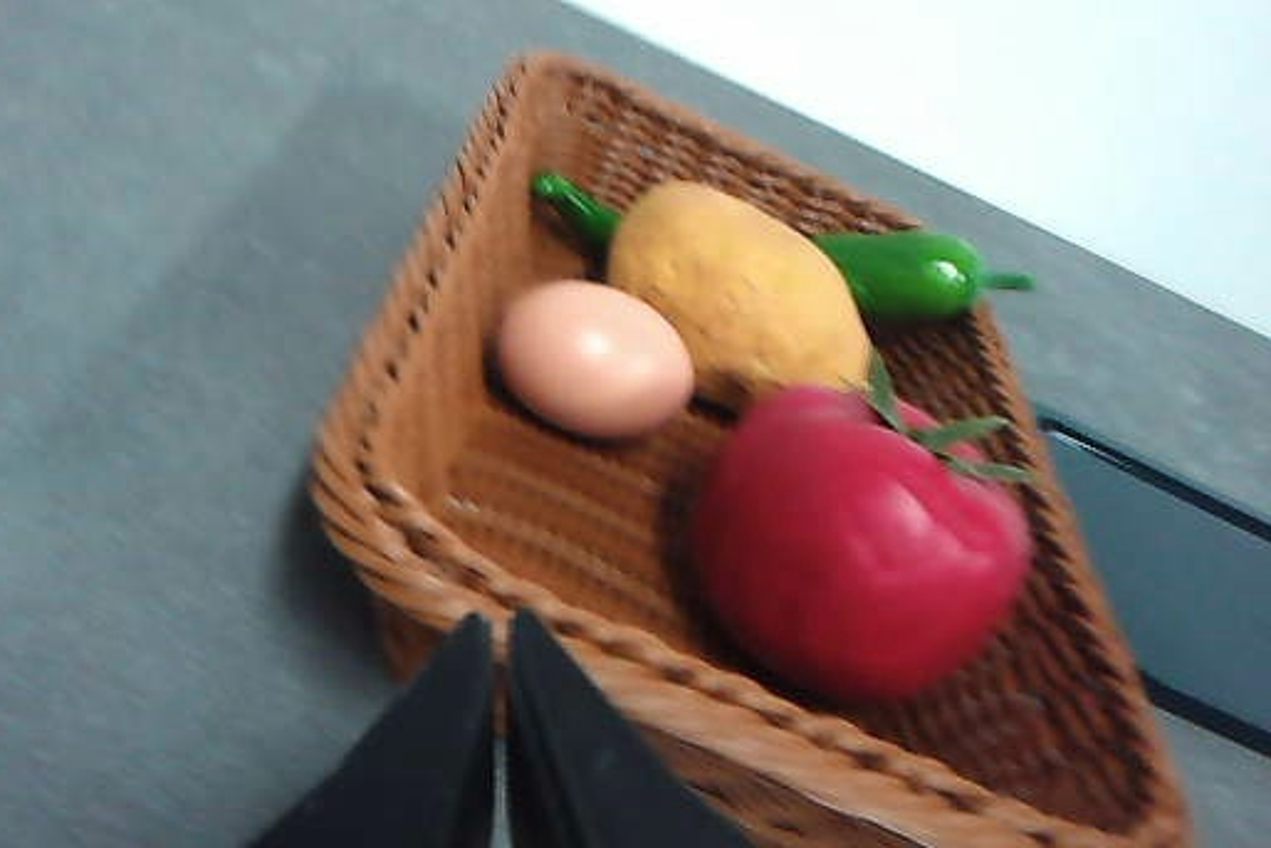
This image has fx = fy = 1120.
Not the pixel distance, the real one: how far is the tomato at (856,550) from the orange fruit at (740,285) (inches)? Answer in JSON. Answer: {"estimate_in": 4.6}
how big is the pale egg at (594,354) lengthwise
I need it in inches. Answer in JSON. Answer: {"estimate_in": 2.4}
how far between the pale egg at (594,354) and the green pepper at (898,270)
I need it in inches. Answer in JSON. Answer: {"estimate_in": 5.7}
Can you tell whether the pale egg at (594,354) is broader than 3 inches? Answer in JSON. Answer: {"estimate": false}
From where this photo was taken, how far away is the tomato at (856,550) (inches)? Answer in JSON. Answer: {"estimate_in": 9.7}
